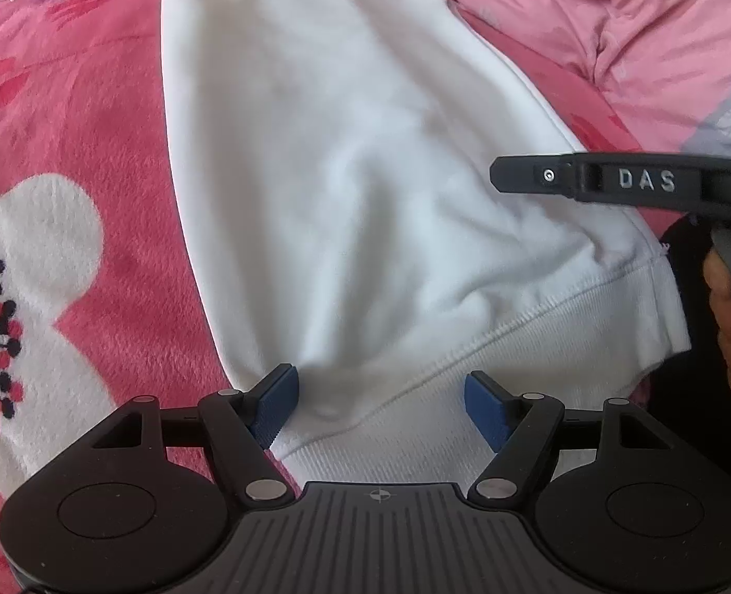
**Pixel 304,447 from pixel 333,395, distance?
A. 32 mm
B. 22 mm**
B

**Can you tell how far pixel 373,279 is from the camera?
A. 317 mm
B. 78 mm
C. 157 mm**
C

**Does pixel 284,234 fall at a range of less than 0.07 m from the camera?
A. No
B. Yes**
A

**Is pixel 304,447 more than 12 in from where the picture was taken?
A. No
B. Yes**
A

